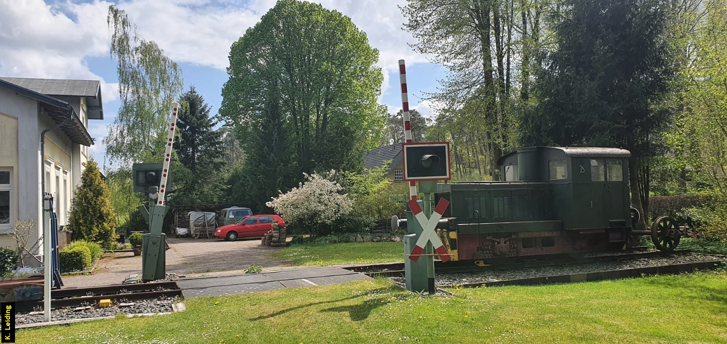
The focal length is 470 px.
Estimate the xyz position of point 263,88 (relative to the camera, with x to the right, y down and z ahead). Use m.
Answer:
(-6.84, -5.74, 32.38)

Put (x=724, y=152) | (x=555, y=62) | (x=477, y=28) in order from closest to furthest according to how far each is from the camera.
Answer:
(x=724, y=152) → (x=555, y=62) → (x=477, y=28)

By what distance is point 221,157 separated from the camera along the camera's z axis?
41344 millimetres

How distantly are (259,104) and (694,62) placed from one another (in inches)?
1003

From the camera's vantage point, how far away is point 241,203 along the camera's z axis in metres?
32.9

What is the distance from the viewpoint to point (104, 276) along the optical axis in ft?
38.8

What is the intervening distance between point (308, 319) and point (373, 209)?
1819cm

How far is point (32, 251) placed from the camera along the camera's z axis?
11.5 meters

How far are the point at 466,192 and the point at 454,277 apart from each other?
2.43 metres

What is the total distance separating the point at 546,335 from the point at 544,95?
548 inches

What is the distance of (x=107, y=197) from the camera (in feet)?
55.7

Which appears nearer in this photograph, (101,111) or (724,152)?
(724,152)

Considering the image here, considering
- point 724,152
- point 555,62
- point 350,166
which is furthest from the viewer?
point 350,166

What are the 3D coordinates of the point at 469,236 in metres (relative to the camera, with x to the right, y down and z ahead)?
(2.51, 1.54, 11.16)

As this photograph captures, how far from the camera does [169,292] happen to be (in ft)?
26.8

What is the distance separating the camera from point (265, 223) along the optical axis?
26469 mm

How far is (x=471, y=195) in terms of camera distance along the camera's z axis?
11523 mm

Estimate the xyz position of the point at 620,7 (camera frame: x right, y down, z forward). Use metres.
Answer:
(8.72, -5.57, 16.02)

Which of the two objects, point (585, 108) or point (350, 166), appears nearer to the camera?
point (585, 108)

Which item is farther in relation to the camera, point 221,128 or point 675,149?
point 221,128

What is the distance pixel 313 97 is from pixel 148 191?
74.3 feet

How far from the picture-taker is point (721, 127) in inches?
433

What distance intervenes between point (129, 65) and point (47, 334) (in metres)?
24.3
